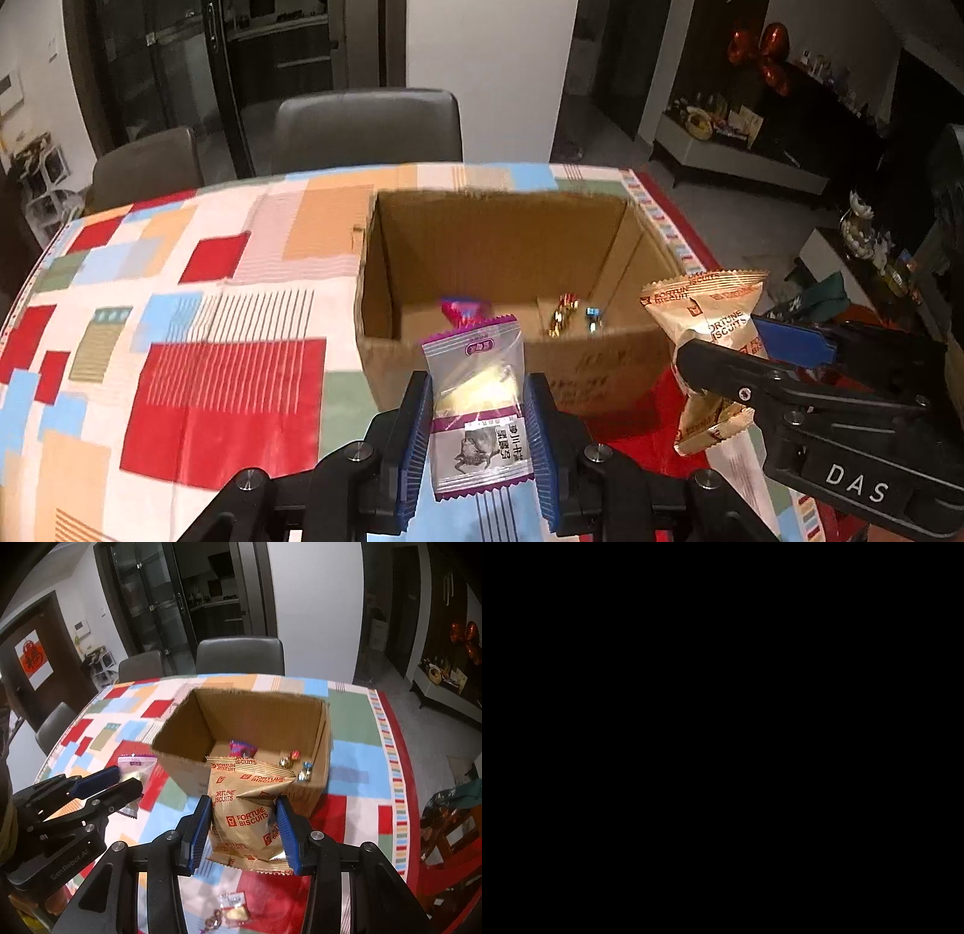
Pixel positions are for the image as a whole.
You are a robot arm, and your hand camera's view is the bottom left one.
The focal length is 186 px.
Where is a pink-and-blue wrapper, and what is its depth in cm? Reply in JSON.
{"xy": [241, 748], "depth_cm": 37.0}
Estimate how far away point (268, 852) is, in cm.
11.1
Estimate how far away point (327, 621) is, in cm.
92.8
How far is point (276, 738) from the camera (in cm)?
35.0
